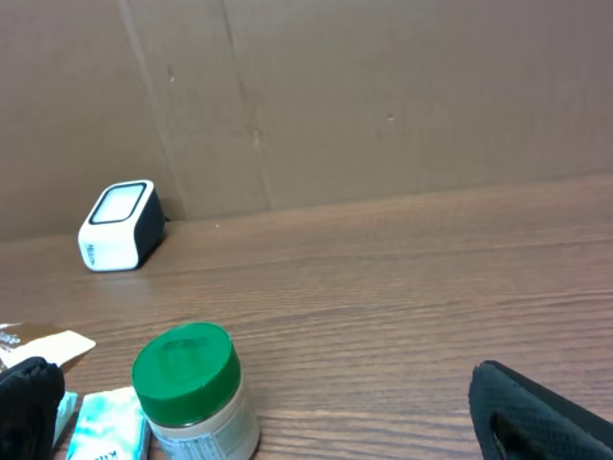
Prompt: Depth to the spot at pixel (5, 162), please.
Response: about 0.689 meters

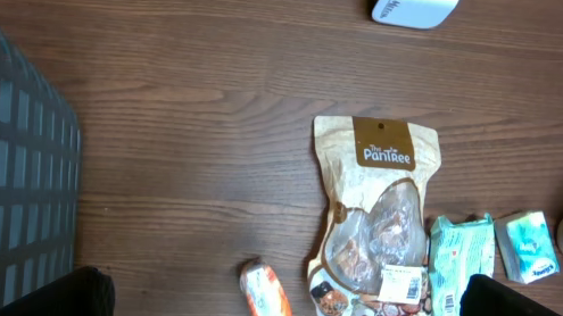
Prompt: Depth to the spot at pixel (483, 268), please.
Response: about 0.411 meters

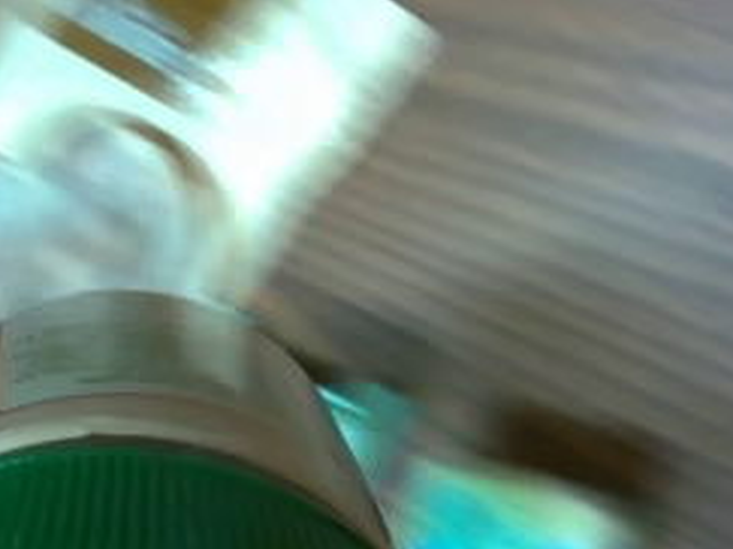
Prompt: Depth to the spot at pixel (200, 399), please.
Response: about 0.099 meters

